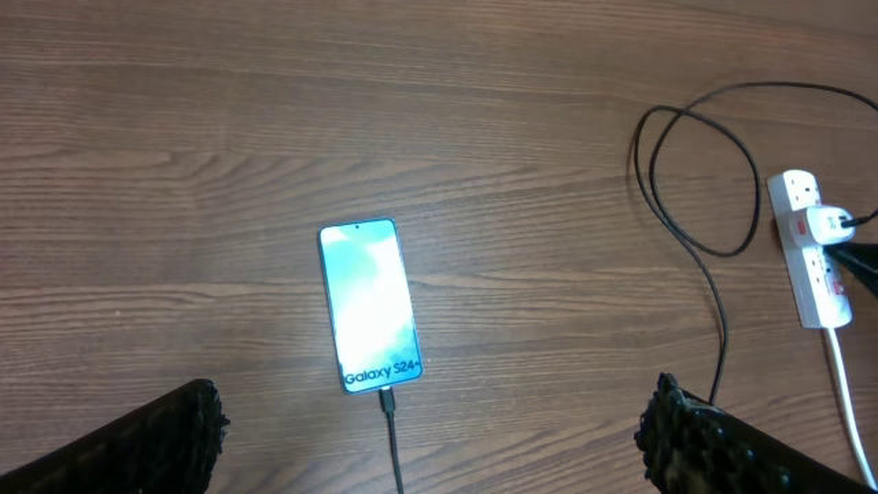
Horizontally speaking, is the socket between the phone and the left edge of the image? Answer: No
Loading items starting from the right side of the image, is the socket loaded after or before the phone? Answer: Before
